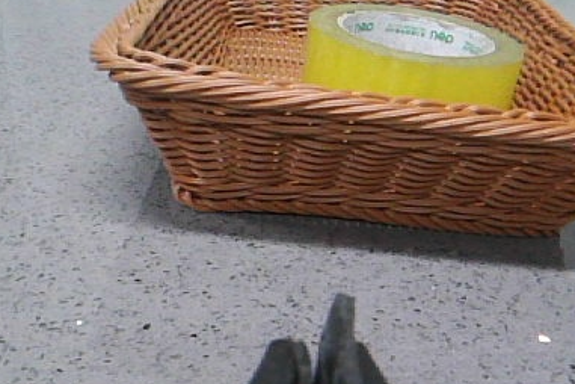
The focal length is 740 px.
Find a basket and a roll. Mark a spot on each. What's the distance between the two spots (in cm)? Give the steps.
Basket: at (424, 171), depth ≈ 29.0 cm
Roll: at (364, 47), depth ≈ 33.9 cm
Gap in the image plane ≈ 6.4 cm
Depth gap = 33.9 − 29.0 = 4.9 cm
Straight-line distance = √(gap in the image plane² + depth gap²) = √(6.4² + 4.9²) = 8.1 cm
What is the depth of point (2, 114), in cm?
38.2
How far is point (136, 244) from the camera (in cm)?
28.5
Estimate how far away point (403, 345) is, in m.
0.249
